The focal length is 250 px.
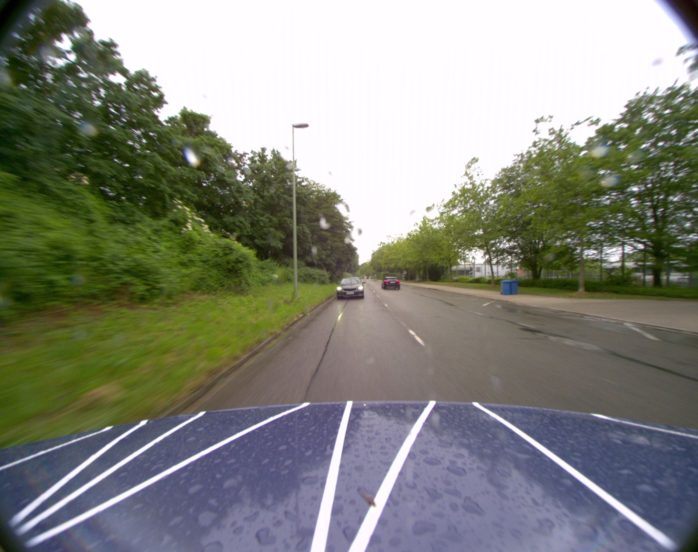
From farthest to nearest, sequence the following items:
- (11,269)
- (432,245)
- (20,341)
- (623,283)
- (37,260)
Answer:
(432,245), (623,283), (37,260), (11,269), (20,341)

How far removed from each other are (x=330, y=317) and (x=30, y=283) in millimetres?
7876

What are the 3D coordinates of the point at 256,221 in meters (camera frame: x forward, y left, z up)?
(27.01, 10.31, 6.25)

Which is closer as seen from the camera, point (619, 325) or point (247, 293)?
point (619, 325)

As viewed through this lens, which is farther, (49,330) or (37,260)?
(37,260)

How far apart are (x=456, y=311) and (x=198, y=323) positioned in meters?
9.78

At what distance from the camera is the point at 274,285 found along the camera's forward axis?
1977cm

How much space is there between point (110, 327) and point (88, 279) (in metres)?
2.91

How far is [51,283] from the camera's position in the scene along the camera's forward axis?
5666 mm

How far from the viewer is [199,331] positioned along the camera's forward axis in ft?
19.2

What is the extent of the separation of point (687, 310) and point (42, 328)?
20.3m

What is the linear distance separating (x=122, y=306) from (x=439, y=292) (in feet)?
69.5

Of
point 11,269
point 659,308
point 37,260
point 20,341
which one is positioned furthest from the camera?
point 659,308

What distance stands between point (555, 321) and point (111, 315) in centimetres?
1353

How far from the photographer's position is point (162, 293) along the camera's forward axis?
8130 mm

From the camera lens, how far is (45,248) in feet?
19.9

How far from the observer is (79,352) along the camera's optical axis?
4.14 metres

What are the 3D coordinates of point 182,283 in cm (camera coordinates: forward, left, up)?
(1079, 738, -23)

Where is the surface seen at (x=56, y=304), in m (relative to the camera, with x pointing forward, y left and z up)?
(5.89, 7.06, -0.62)

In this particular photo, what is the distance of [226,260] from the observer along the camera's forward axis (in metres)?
12.2

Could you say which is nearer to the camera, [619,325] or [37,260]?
[37,260]

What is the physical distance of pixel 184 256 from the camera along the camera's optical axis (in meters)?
12.1

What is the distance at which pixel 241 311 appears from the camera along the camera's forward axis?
897cm
